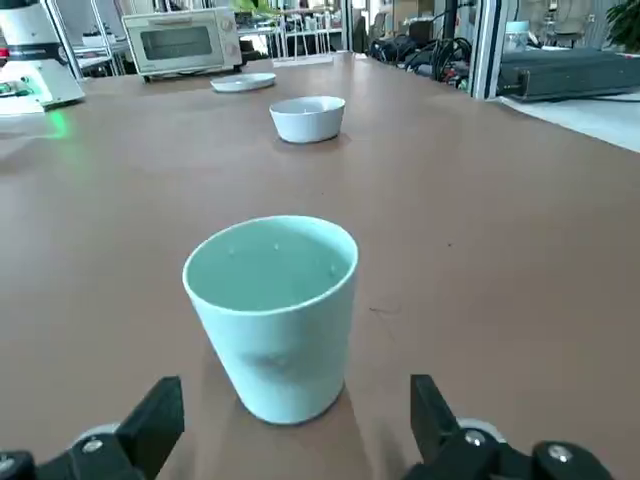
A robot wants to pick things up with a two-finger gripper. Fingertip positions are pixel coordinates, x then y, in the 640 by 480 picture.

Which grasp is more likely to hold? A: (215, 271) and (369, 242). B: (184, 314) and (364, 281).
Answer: B

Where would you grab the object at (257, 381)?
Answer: [[181, 324], [369, 290]]

